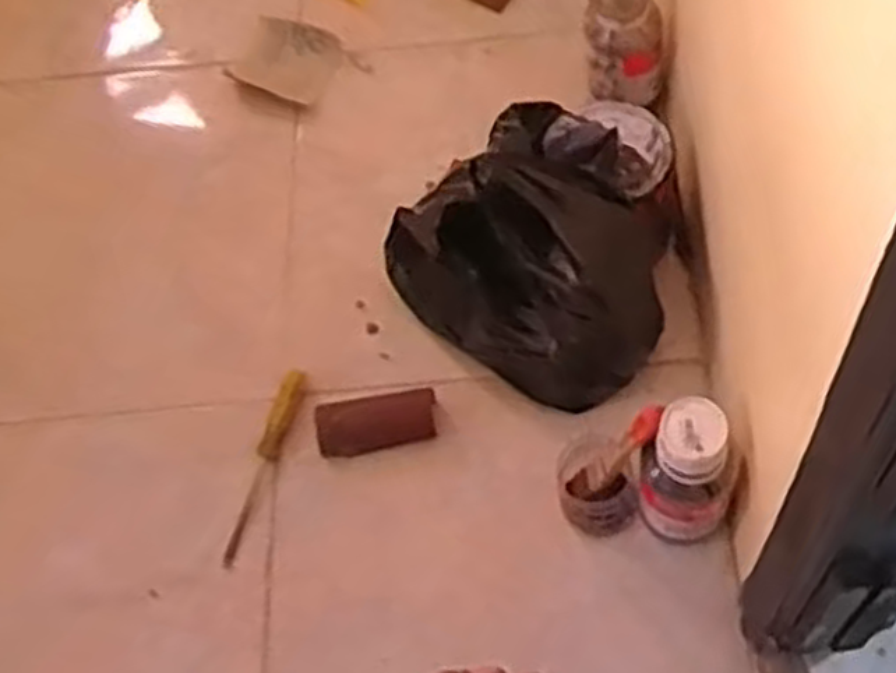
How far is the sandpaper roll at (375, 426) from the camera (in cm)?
93.4
